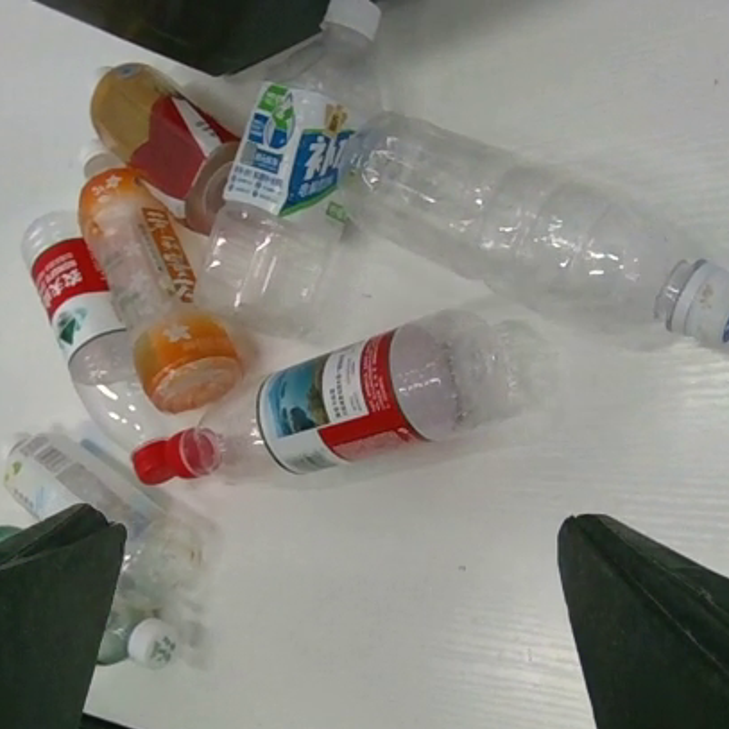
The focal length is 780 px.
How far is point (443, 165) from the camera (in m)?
0.405
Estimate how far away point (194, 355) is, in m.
0.480
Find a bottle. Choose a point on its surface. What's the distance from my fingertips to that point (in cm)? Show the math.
Where the fingertips would meet: pixel (336, 521), depth: about 14.9 cm
Bottle: pixel (531, 231), depth: about 38.2 cm
Forward = object depth - fingertip depth = 38.2 - 14.9 = 23.3 cm
Right of the fingertips: about 9.2 cm
Down from the fingertips: about -11.4 cm
Distance = sqrt(forward^2 + right^2 + down^2) = sqrt(23.3^2 + 9.2^2 + (-11.4)^2) = 27.5 cm
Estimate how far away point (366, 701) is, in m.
0.456
